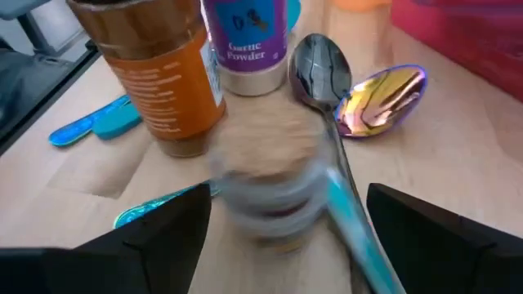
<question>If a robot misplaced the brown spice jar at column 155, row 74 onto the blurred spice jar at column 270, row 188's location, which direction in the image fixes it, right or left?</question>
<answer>Left.</answer>
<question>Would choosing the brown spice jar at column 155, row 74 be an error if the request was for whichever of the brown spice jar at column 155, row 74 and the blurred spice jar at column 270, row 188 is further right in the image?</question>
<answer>Yes.</answer>
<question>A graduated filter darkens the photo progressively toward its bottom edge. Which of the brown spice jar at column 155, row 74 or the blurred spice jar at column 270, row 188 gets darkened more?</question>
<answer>The blurred spice jar.</answer>
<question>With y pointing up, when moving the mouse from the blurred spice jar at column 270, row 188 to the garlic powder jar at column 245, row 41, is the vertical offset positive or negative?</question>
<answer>Positive.</answer>
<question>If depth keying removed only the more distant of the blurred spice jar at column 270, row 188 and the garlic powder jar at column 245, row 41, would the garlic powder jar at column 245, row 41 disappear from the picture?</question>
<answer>Yes.</answer>
